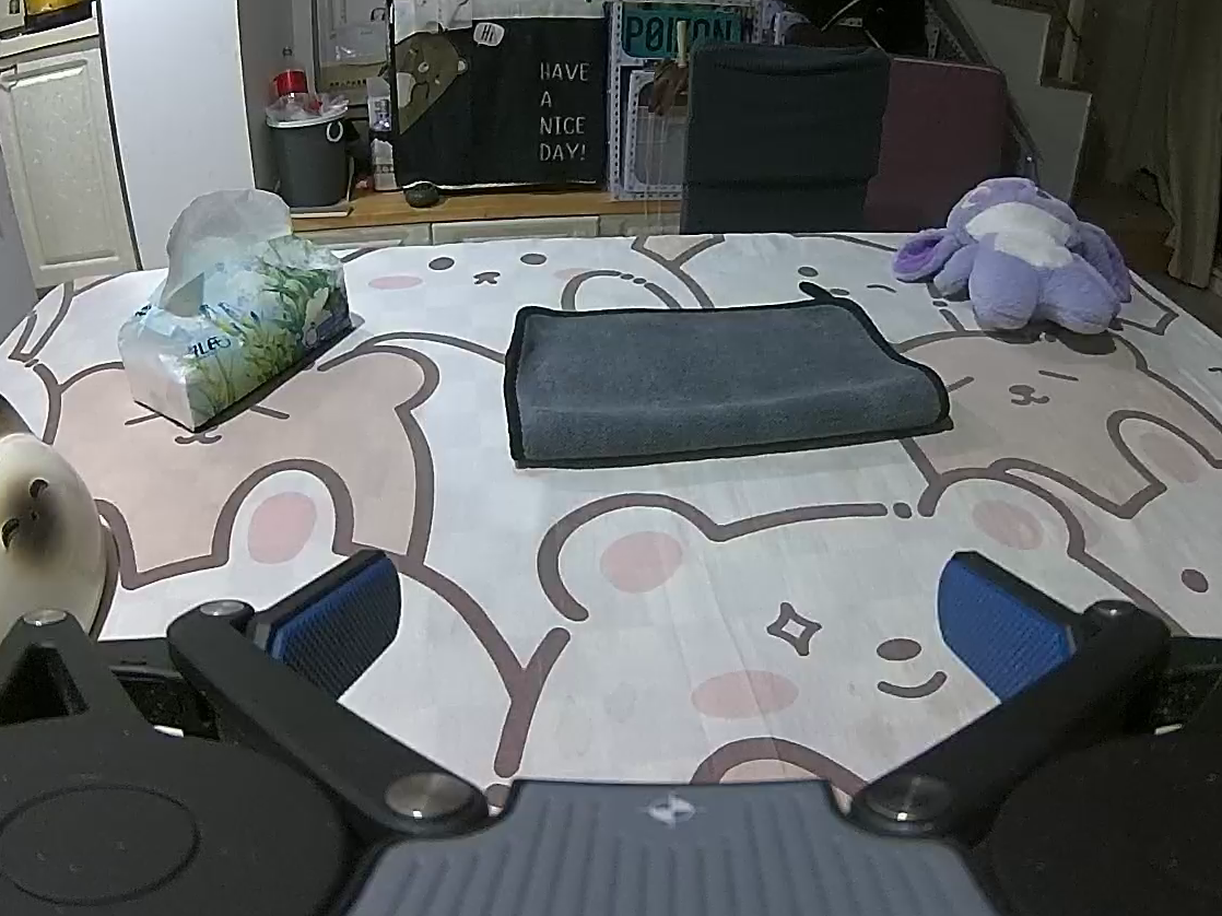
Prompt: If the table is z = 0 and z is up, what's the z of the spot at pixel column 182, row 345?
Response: Approx. 2.6in.

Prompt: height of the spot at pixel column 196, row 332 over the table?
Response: Approx. 2.7in.

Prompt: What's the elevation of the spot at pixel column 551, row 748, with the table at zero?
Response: Approx. 0.0in.

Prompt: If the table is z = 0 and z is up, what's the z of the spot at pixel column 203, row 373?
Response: Approx. 1.8in.

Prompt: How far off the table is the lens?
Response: Approx. 12.6in.

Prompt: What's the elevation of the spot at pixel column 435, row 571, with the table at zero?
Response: Approx. 0.0in.

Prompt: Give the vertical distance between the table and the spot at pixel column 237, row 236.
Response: Approx. 4.0in.

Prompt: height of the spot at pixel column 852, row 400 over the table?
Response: Approx. 0.9in.

